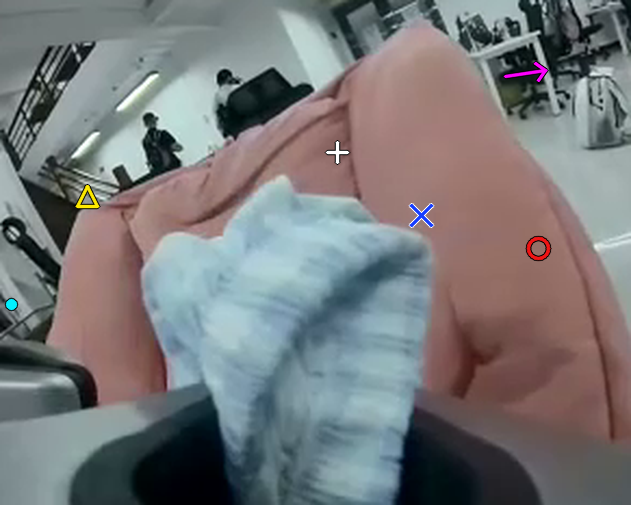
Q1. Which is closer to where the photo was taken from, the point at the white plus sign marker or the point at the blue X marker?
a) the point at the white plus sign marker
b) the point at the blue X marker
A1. b

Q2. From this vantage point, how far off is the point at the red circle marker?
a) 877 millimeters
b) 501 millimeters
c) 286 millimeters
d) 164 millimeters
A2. d

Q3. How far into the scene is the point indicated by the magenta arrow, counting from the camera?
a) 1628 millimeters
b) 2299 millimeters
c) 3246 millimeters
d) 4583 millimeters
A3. b

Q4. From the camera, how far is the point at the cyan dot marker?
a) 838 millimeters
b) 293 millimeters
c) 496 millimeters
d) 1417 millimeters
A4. d

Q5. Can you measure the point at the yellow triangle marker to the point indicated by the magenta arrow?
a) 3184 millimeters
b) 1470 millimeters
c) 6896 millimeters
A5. c

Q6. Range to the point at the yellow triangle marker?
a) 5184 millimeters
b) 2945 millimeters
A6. a

